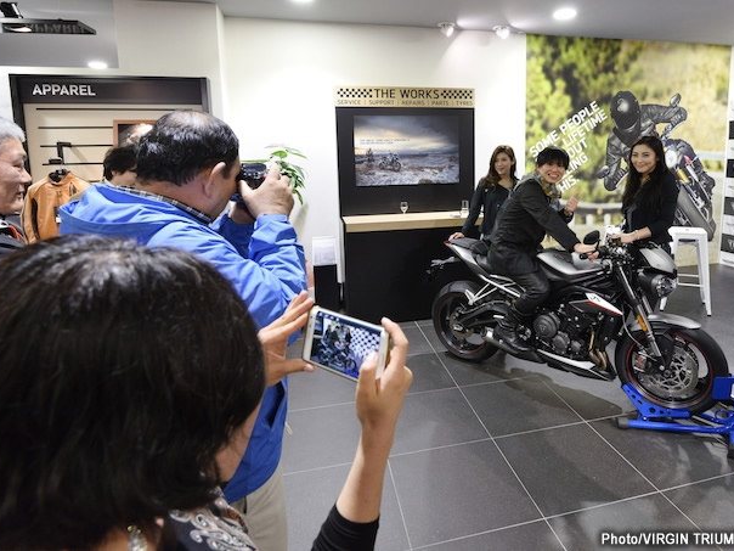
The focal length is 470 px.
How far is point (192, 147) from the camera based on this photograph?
0.98 m

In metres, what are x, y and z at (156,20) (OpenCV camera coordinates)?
(-1.70, -2.06, 3.85)

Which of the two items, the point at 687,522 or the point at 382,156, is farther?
the point at 382,156

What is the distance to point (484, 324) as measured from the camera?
331 cm

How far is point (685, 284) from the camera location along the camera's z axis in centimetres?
479

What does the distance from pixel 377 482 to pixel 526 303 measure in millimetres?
2480

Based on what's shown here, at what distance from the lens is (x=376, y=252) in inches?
172

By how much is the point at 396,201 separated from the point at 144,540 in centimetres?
456

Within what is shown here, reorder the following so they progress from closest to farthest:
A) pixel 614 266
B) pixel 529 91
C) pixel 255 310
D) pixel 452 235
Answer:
1. pixel 255 310
2. pixel 614 266
3. pixel 452 235
4. pixel 529 91

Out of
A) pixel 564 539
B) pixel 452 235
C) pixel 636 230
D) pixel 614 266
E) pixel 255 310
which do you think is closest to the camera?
pixel 255 310

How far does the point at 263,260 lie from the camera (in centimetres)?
103

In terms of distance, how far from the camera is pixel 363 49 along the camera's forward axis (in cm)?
465

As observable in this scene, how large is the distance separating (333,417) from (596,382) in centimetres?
174

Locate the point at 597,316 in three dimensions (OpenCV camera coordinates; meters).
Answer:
(1.34, 0.24, 2.73)

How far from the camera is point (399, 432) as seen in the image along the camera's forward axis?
261 centimetres

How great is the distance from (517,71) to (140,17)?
363 cm

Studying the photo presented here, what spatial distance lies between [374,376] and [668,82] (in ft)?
21.3

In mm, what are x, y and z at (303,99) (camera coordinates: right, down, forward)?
(-619, -1712, 4614)

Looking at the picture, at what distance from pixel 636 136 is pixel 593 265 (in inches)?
144

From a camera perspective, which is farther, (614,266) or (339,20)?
(339,20)

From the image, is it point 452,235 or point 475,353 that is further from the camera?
point 452,235

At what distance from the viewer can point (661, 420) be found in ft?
8.31

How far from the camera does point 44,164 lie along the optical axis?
13.0 ft
